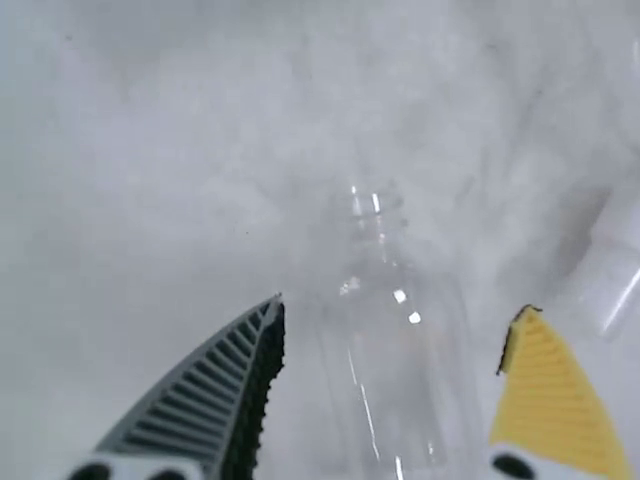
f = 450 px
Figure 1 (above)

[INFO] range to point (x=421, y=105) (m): 0.136
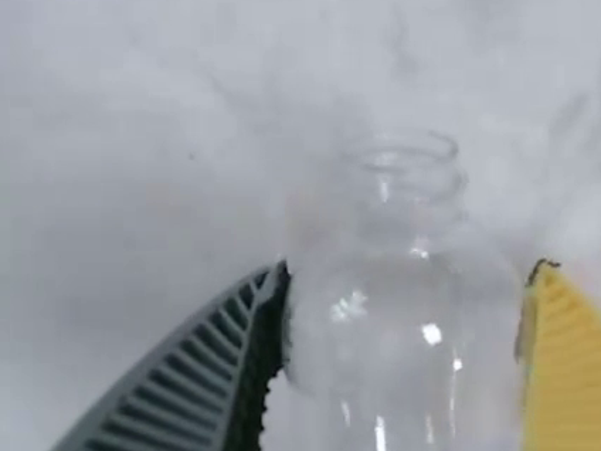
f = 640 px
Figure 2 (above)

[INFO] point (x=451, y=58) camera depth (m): 0.112
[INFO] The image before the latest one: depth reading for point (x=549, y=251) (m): 0.143
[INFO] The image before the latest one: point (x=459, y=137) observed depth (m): 0.137
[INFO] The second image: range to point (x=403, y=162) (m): 0.118
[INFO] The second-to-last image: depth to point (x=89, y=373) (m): 0.169
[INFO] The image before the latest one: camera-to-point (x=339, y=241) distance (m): 0.148
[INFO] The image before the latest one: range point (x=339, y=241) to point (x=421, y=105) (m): 0.049
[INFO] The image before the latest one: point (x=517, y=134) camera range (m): 0.136
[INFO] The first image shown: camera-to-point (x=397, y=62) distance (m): 0.134
